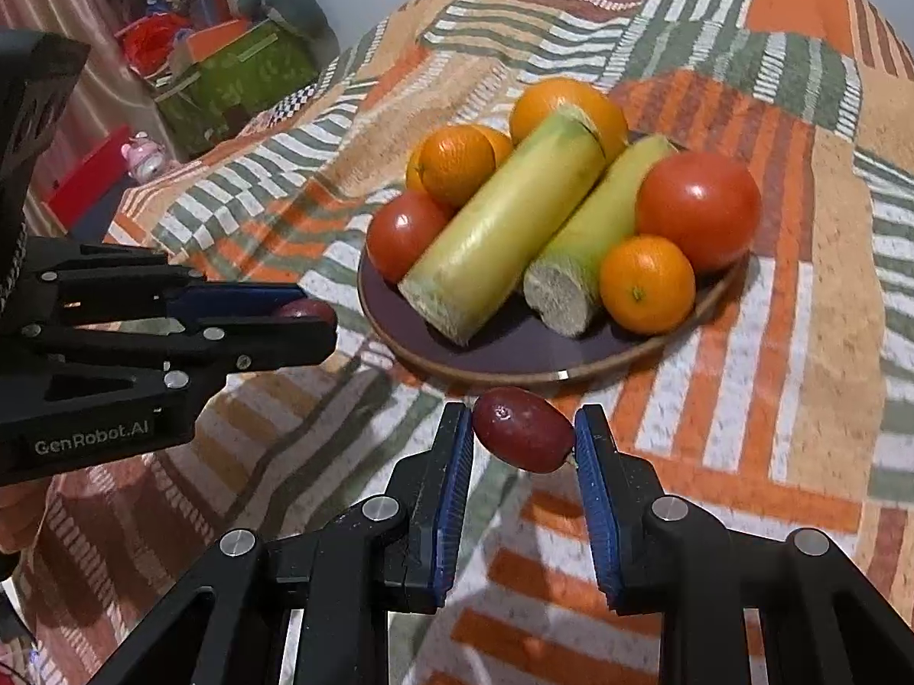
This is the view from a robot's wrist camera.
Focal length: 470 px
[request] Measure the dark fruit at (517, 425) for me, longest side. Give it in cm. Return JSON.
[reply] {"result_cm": 2.7}
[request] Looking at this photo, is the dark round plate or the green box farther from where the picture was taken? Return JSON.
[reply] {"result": "green box"}
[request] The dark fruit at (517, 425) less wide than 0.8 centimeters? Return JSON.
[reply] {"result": false}
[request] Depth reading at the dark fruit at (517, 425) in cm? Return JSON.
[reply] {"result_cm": 11.4}
